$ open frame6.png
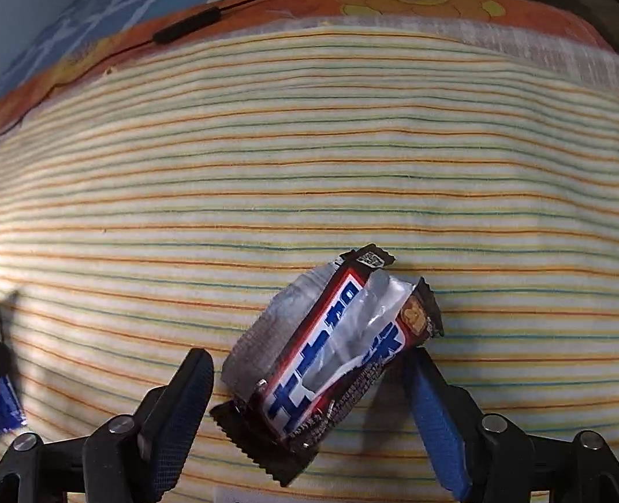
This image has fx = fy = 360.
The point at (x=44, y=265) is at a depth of 6.7 in.
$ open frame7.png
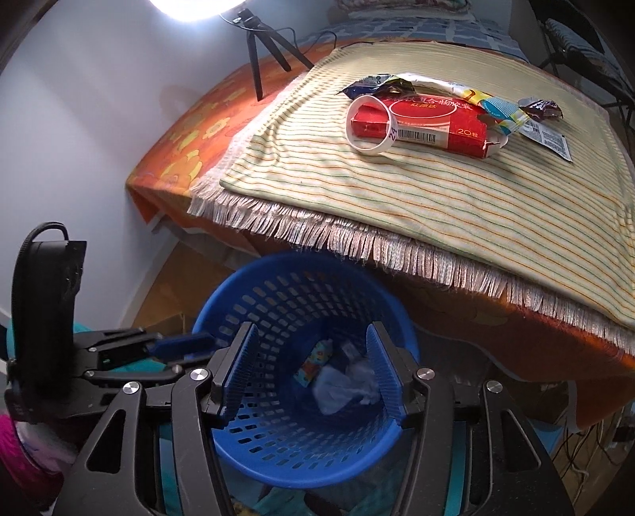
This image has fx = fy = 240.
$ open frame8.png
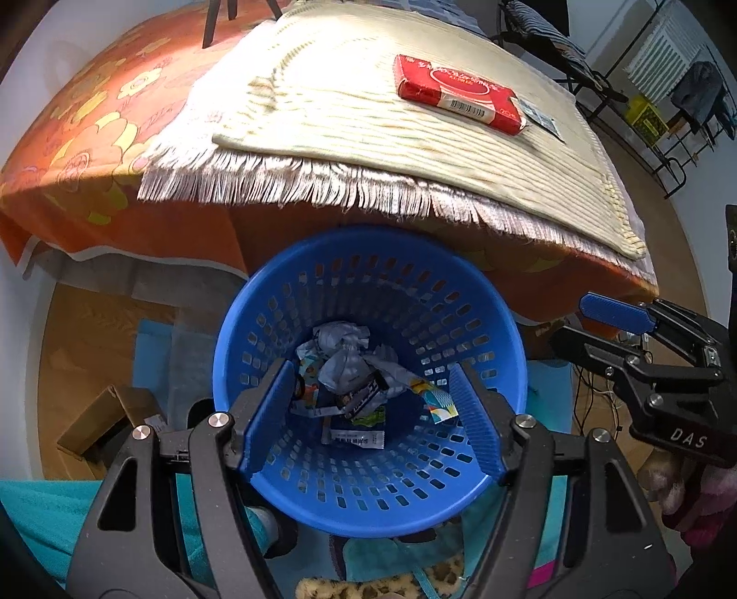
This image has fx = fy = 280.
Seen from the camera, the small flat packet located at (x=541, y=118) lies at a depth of 11.5 in.
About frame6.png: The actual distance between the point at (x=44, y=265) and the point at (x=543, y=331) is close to 10.0 in.
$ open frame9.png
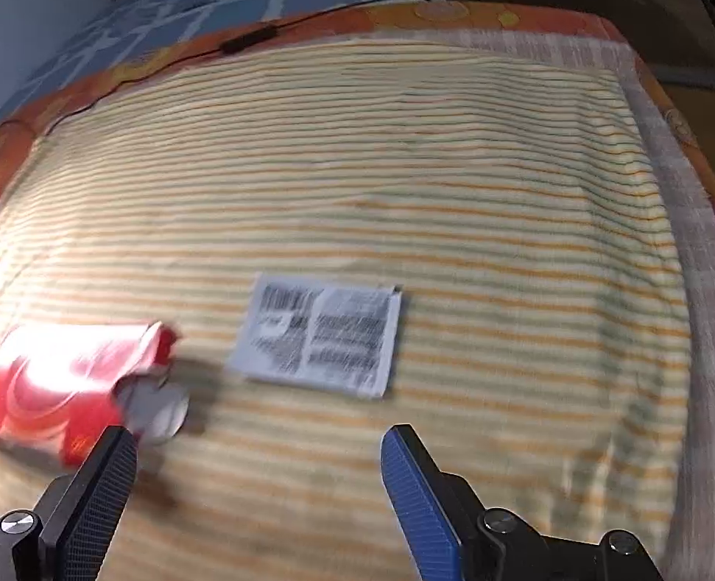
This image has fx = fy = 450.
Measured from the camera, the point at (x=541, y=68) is 12.5 in away.
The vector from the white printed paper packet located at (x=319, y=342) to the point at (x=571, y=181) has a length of 7.1 in.
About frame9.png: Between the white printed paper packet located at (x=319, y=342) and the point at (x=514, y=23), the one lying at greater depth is the point at (x=514, y=23).
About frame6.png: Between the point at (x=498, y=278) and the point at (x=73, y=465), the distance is 6.0 in.
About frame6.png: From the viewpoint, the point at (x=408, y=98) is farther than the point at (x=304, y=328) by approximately 2.8 in.
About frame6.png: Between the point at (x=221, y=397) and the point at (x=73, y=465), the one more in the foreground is the point at (x=73, y=465).
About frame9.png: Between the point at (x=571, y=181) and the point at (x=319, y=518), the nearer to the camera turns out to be the point at (x=319, y=518).
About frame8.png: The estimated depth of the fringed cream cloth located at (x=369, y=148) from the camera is 7.4 in.
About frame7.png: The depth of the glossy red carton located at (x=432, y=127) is 7.0 in.
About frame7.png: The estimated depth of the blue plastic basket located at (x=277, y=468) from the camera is 7.2 in.
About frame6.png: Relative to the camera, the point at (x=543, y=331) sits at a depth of 4.5 in.
